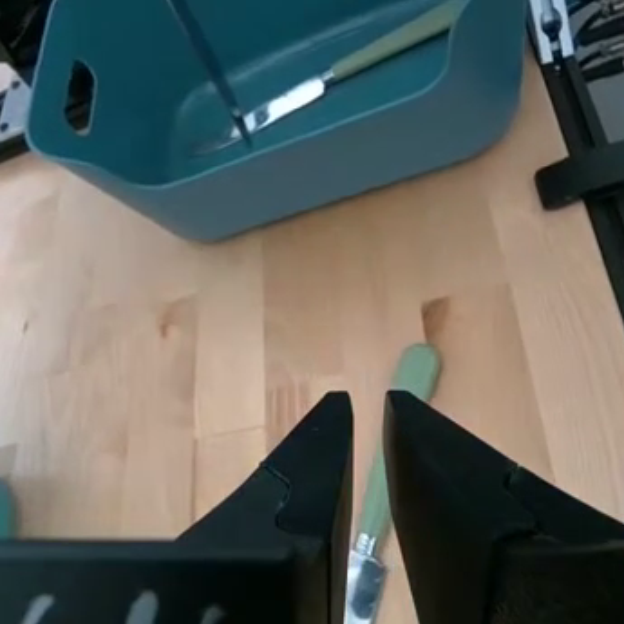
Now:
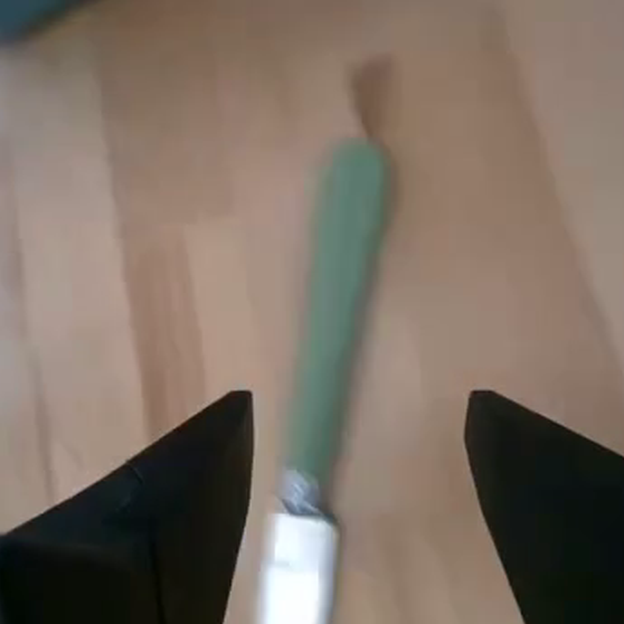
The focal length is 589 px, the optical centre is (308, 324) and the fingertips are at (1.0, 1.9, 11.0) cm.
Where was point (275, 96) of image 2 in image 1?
[376, 308]
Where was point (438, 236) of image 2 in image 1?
[464, 406]
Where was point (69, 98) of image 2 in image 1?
[242, 284]
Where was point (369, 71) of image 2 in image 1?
[433, 306]
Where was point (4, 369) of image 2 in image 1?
[170, 446]
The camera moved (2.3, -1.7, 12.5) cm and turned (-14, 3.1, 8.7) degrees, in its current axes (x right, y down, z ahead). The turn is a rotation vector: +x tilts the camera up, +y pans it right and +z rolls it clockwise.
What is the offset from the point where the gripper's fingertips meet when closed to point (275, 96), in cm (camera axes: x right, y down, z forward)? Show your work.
In image 1: (376, 308)
Lens distortion: small
Without the rotation = (376, 308) rotated by (14, -3.1, -8.7) degrees = (331, 153)
Parallax in y = 153 - 96 = 57 px
Pixels from centre = 153 - 324 = -171 px
Depth = (focal length * move down - pixels from centre * move ahead) / parallax = (589 * (-1.7) - (-171) * 12.5) / 57 = (-1001.3 - (-2137.5)) / 57 = 1136.2 / 57 = 19.9 cm
Right of the camera = (x - centre x) * depth / focal length = (275 - 308) * 19.9 / 589 = -1.1 cm
Down from the camera = (y - centre y) * depth / focal length = (96 - 324) * 19.9 / 589 = -7.7 cm
Offset = (right, down, depth) - fingertips = (-1.1, -7.7, 19.9) - (1.0, 1.9, 11.0) = (-2.1, -9.6, 8.9) cm
Between the fingers? no
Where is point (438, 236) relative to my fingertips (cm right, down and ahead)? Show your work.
In image 1: (464, 406)
Lens distortion: small, but there's too little parallax to triangulate reliably
Estimated depth ~ 16.3 cm
Right of the camera = (x - centre x) * depth / focal length = (438 - 308) * 16.3 / 589 = 3.6 cm
Down from the camera = (y - centre y) * depth / focal length = (236 - 324) * 16.3 / 589 = -2.4 cm
Offset = (right, down, depth) - fingertips = (3.6, -2.4, 16.3) - (1.0, 1.9, 11.0) = (2.6, -4.3, 5.3) cm
Between the fingers? no
